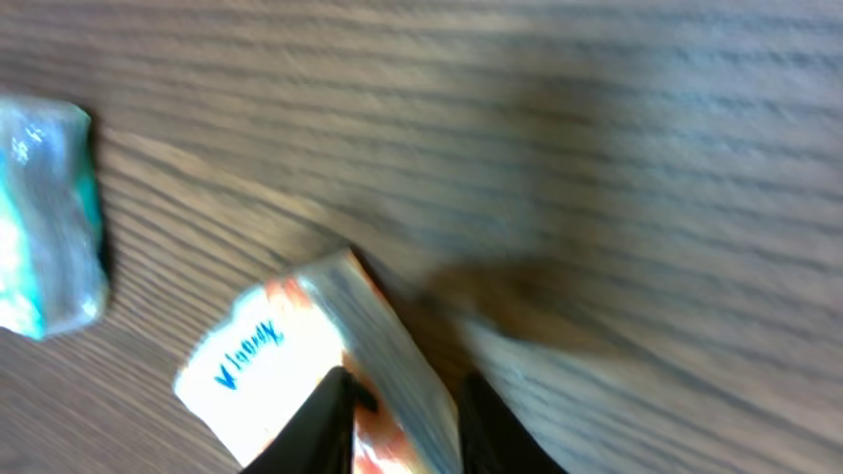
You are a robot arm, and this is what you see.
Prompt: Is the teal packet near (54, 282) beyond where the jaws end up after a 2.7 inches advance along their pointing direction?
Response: no

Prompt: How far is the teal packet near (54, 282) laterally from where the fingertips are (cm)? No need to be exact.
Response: left: 12

